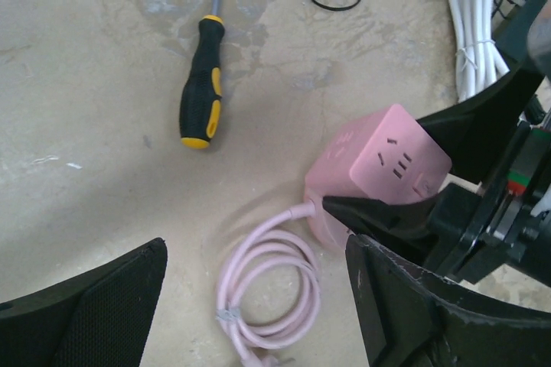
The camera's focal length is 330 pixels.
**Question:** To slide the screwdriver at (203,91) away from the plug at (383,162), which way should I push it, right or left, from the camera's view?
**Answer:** left

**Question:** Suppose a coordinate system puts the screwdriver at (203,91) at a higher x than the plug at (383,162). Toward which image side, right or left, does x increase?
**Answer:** left

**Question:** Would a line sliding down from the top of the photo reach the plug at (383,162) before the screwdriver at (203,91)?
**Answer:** no

